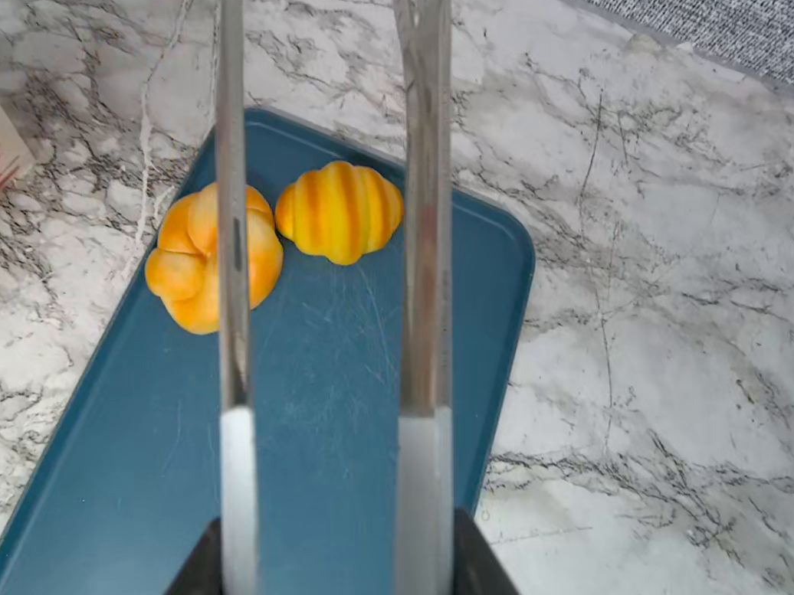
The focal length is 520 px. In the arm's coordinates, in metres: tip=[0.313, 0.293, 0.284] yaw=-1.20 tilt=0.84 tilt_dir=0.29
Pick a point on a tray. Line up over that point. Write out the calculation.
Tray: pixel (117, 508)
Where the gripper would land: (303, 493)
Gap right in the image: about -0.118 m
Gap up in the image: about -0.009 m
Image right, in the arm's axes = (cos(yaw), sin(yaw)) = (cos(-1.20), sin(-1.20)) = (0.362, -0.932)
Image up, in the arm's axes = (-sin(yaw), cos(yaw)) = (0.932, 0.362)
Move = gap right * image right + gap up * image up = -0.118 * (0.362, -0.932) + (-0.009) * (0.932, 0.362) = (-0.051, 0.107) m
Target = tip + move = (0.313, 0.293) + (-0.051, 0.107) = (0.262, 0.400) m
Length of the move = sqrt((-0.051)^2 + 0.107^2) = 0.119 m
Lined up before the move (within 0.02 m)? 0.119 >= 0.02, so no
